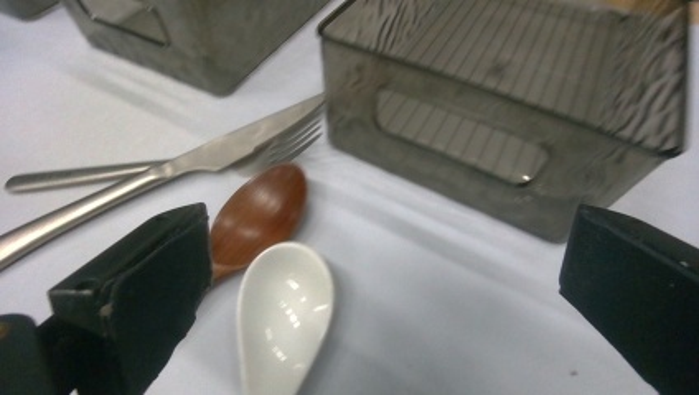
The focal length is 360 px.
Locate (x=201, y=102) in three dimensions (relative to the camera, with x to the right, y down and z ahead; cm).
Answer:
(-10.5, -6.7, 25.5)

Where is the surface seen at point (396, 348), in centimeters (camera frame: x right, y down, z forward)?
(2.1, 6.8, 16.1)

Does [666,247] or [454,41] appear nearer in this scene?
[666,247]

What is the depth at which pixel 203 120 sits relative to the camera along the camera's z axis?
0.244 m

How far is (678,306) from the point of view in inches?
2.39

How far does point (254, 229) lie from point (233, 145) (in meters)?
0.068

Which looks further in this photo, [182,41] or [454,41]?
[454,41]

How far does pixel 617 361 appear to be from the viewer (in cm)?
15.7

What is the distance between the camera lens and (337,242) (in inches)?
7.54

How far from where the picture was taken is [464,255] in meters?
0.186

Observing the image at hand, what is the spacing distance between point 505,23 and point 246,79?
0.729 ft

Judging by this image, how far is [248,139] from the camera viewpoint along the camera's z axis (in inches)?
8.79

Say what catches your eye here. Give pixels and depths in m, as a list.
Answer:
- wooden spoon (256,216): 0.181 m

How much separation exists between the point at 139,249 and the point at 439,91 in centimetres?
13.0

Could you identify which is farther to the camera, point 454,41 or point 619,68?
point 454,41

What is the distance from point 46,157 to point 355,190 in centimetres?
19.8

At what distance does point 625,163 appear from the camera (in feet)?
0.442

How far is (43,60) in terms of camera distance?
28.5 centimetres
